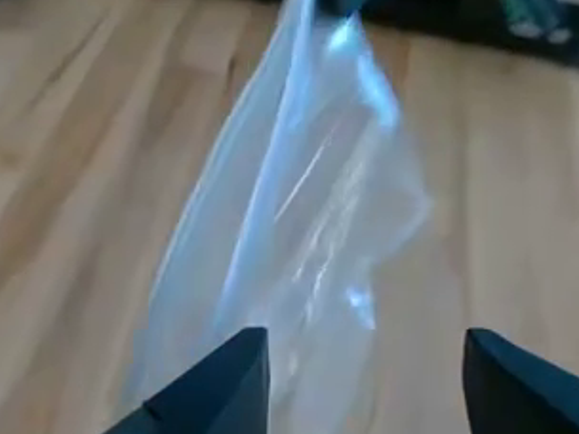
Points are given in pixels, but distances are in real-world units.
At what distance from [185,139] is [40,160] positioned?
0.086 m

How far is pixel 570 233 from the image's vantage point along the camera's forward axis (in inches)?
14.88

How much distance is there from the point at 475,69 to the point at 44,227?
1.094 feet

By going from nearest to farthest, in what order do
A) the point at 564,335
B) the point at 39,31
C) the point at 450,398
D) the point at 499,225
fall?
the point at 450,398
the point at 564,335
the point at 499,225
the point at 39,31

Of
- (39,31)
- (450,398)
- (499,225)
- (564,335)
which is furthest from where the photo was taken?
(39,31)

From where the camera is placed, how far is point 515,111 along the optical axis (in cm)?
45.2

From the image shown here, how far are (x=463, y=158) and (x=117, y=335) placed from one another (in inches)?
9.79

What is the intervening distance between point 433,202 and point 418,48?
0.163m

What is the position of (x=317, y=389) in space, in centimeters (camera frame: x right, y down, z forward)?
(1.4, 8.3, 29.3)

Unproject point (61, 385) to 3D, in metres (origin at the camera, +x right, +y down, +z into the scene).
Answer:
(-0.103, 0.077, 0.281)

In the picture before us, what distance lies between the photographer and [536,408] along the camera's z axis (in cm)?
7.5

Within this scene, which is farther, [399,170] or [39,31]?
[39,31]

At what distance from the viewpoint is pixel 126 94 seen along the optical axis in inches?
16.35

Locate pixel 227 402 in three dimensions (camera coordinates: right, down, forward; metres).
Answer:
(-0.008, 0.023, 0.075)

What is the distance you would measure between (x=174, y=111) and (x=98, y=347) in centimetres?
17.5

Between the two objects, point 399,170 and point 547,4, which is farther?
point 547,4

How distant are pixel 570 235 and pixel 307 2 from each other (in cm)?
30.7

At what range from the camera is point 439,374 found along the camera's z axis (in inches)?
12.00

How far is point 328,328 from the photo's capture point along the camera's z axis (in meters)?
0.315

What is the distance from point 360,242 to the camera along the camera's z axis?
355 mm

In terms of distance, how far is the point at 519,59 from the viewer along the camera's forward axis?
494mm

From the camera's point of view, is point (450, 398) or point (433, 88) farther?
point (433, 88)

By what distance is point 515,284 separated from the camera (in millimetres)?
347
